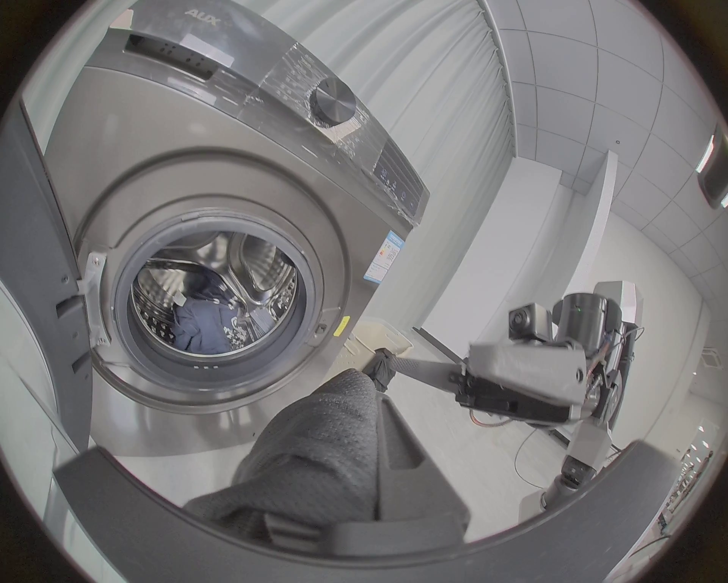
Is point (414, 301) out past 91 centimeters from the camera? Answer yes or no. yes
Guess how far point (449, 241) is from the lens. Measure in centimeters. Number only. 185.0
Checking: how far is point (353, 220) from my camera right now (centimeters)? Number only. 30.6
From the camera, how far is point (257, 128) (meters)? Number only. 0.153
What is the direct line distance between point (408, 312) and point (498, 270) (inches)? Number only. 50.4
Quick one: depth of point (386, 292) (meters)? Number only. 1.582
